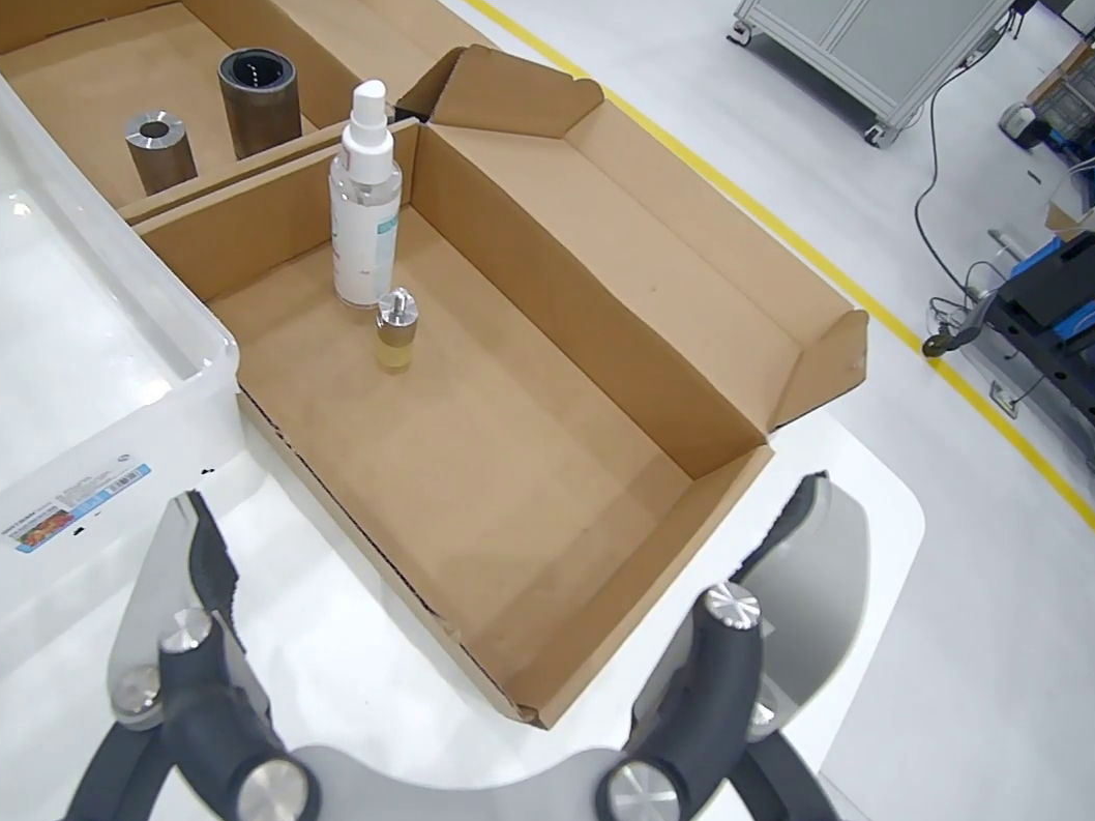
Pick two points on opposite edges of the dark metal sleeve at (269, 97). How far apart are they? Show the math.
True size: about 5.1 cm
Opposite edges: (225, 107), (298, 91)
Size in pixels = sqrt((298 - 225)^2 + (107 - 91)^2) = 75 px
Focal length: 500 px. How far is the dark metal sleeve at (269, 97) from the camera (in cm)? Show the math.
Depth = focal length * true size / size in pixels = 500 * 5.1 / 75 = 34.0 cm
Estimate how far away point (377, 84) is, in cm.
23.6
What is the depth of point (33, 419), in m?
0.281
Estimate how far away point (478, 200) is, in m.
0.357
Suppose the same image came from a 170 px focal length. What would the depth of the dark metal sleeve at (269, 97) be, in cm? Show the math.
Depth = focal length * true size / size in pixels = 170 * 5.1 / 75 = 11.6 cm
